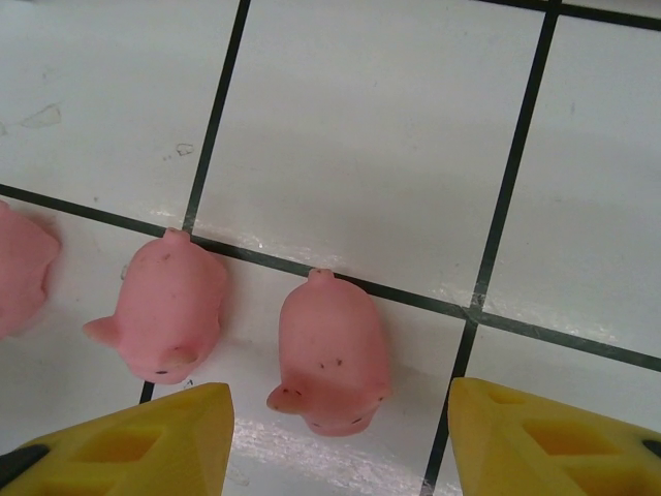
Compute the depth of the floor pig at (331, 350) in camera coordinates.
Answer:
Looks like 10.9 centimetres.
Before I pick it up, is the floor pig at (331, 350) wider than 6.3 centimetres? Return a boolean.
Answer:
False
